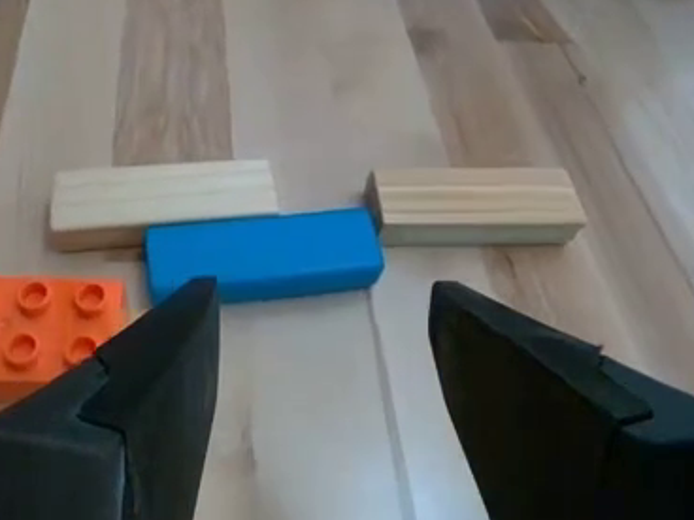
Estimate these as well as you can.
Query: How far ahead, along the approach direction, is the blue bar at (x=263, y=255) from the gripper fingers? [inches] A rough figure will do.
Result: 3
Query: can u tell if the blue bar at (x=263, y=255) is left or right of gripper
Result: left
